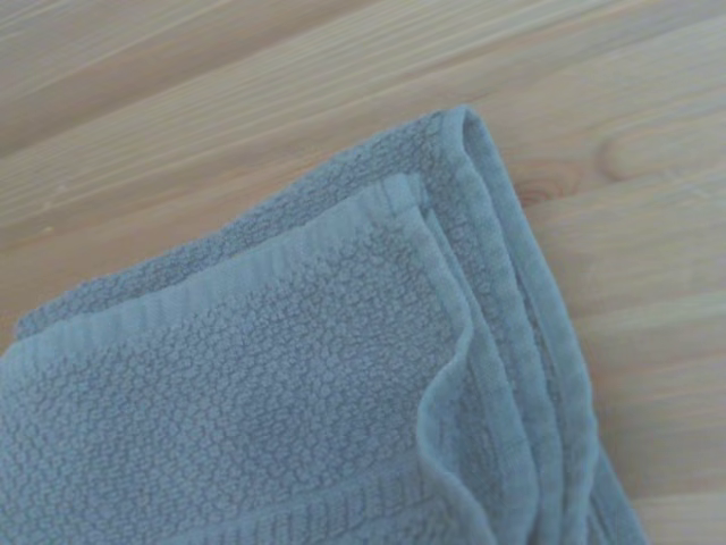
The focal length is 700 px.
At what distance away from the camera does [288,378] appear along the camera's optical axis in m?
0.238

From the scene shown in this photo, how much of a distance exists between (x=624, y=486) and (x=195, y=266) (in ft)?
0.558

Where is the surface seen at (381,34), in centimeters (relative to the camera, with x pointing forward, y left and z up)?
(27.8, -0.8, 9.6)

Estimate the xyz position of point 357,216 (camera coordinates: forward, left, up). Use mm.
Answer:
(241, 1, 21)

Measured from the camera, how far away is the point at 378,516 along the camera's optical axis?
0.701 feet

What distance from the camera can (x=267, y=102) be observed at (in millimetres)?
296

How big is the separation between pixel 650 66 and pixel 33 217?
0.918 ft

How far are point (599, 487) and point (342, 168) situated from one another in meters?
0.135

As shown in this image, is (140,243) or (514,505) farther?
(140,243)

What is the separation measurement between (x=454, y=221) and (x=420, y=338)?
0.134ft

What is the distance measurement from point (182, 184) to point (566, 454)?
195mm

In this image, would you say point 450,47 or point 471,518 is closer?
point 471,518

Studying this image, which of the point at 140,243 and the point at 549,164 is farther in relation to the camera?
the point at 140,243

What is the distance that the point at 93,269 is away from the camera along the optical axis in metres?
0.314

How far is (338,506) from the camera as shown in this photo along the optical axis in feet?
0.722

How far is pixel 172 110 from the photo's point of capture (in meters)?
0.320

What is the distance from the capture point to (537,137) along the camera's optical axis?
235mm

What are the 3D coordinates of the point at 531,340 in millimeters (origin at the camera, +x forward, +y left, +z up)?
(211, -51, -19)

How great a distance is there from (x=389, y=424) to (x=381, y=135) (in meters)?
0.101

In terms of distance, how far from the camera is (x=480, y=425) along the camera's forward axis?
0.208 meters

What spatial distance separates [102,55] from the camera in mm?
355
